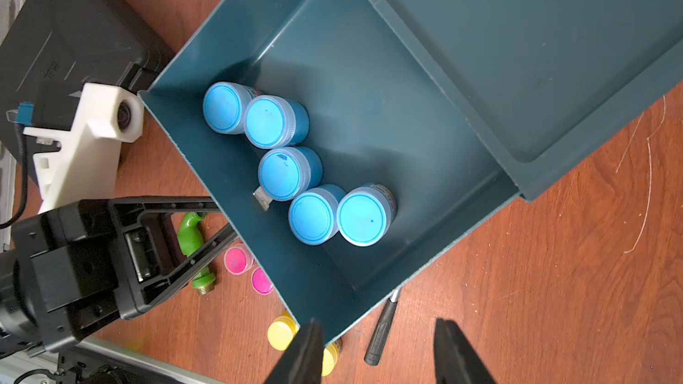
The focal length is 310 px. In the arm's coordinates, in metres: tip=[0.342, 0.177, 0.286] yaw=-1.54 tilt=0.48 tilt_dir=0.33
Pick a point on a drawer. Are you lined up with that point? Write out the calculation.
Drawer: pixel (383, 110)
Going straight down, the gripper lands at: (412, 230)
Offset right in the picture: about -0.022 m
Offset up in the picture: about 0.089 m
Picture right, in the arm's axes = (cos(yaw), sin(yaw)) = (cos(-1.54), sin(-1.54)) = (0.031, -1.000)
Picture up, in the arm's axes = (-sin(yaw), cos(yaw)) = (1.000, 0.031)
Move = offset right * picture right + offset up * picture up = -0.022 * (0.031, -1.000) + 0.089 * (1.000, 0.031) = (0.088, 0.025) m
Goal = tip + move = (0.342, 0.177) + (0.088, 0.025) = (0.430, 0.202) m
Distance to move = sqrt(0.088^2 + 0.025^2) = 0.091 m
Lined up (within 0.02 m)? 0.091 >= 0.02, so no
